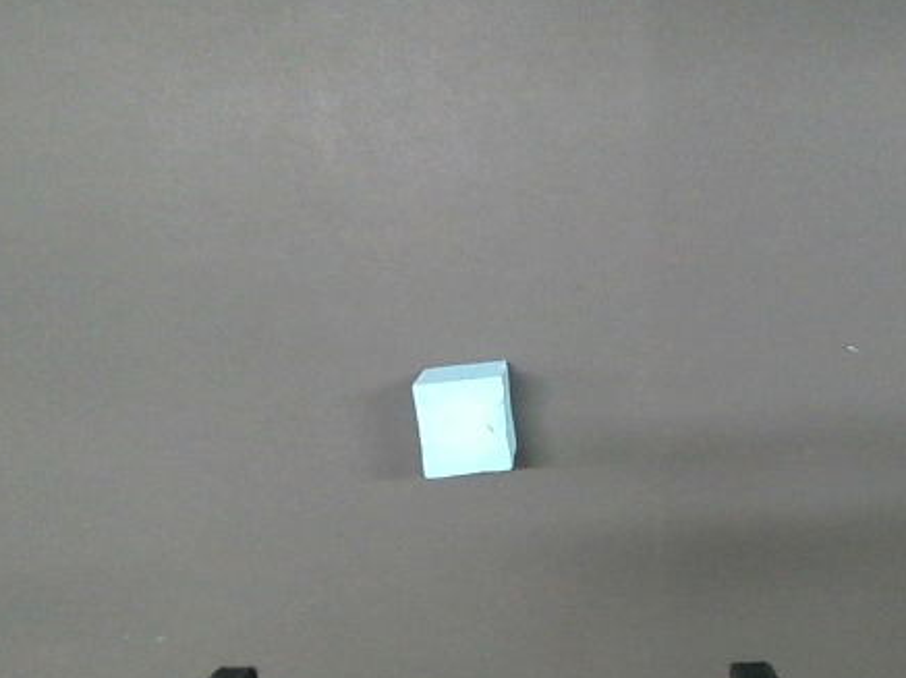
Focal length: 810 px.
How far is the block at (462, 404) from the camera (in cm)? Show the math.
True size: about 7.0 cm
Opposite edges: (459, 366), (470, 473)
Size in pixels = sqrt((470 - 459)^2 + (473 - 366)^2) = 108 px
Depth = focal length * true size / size in pixels = 810 * 7.0 / 108 = 52.5 cm
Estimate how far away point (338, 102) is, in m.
0.525
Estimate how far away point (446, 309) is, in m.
0.555
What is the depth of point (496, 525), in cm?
58.8
